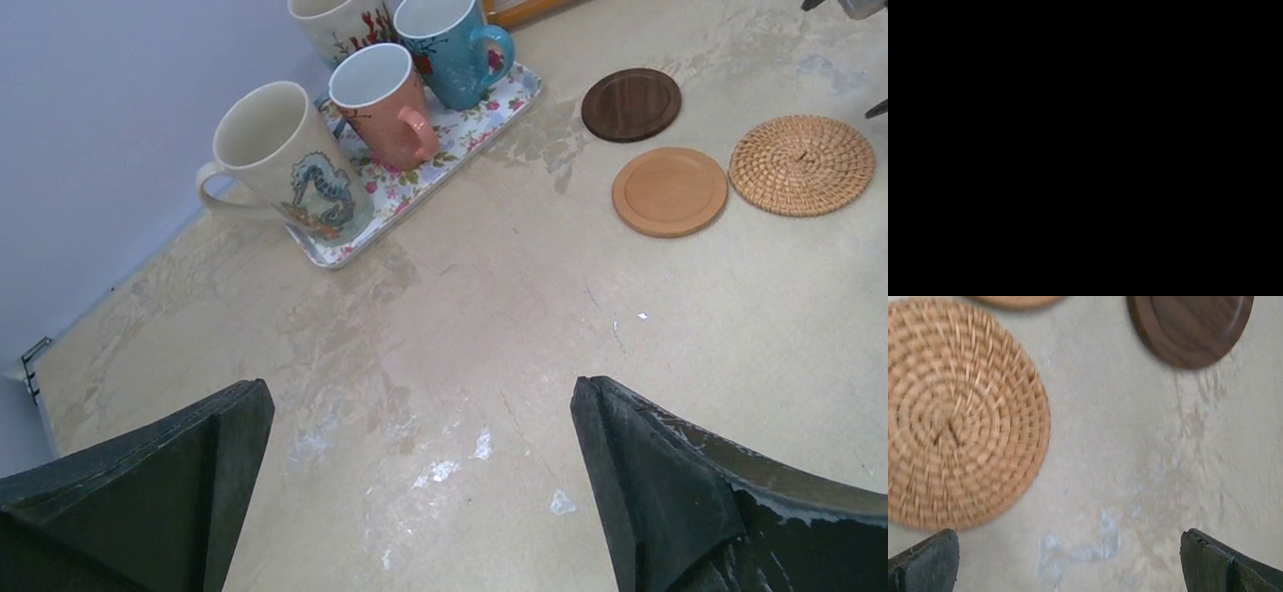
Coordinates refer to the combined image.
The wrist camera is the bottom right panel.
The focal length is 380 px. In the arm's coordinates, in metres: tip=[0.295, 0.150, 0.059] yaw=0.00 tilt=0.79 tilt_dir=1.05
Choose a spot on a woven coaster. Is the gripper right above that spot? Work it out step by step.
Woven coaster: at (932, 412)
Going straight down, the gripper lands at: (1023, 505)
Error right in the image ≈ -0.042 m
Error up in the image ≈ 0.048 m
Image right, in the arm's axes = (cos(yaw), sin(yaw)) = (cos(0.00), sin(0.00)) = (1.000, 0.000)
Image up, in the arm's axes = (-sin(yaw), cos(yaw)) = (0.000, 1.000)
Move = error right * image right + error up * image up = -0.042 * (1.000, 0.000) + 0.048 * (0.000, 1.000) = (-0.042, 0.048) m
Goal = tip + move = (0.295, 0.150) + (-0.042, 0.048) = (0.253, 0.198) m
Length of the move = sqrt((-0.042)^2 + 0.048^2) = 0.064 m
Lined up (within 0.02 m)? 0.064 >= 0.02, so no
